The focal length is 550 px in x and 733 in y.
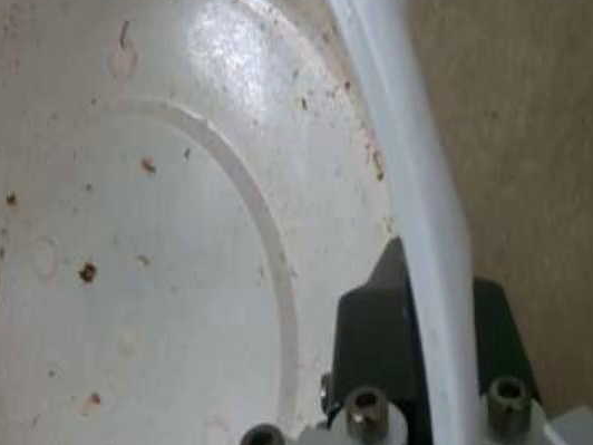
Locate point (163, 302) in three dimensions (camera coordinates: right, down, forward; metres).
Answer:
(-0.045, 0.021, 0.197)

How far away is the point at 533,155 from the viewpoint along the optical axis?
2.252ft

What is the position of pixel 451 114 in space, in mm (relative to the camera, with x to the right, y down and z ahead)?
(223, -115, 754)

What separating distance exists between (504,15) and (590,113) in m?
0.149

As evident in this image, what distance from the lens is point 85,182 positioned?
20.4cm

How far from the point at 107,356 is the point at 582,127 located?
2.059ft

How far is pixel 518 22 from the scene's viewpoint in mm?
684

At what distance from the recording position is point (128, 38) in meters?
0.195

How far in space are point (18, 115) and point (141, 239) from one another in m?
0.055

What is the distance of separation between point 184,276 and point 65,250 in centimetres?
4.5

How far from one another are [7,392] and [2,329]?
1.7 centimetres

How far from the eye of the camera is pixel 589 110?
0.638 meters

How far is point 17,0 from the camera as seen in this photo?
193 mm

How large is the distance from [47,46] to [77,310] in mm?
70

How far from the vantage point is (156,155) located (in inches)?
7.77

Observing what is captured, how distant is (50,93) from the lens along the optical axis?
0.203 m

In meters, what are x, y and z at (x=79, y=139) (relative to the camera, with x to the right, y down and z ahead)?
(-0.075, -0.022, 0.204)

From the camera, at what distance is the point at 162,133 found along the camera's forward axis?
19.7cm
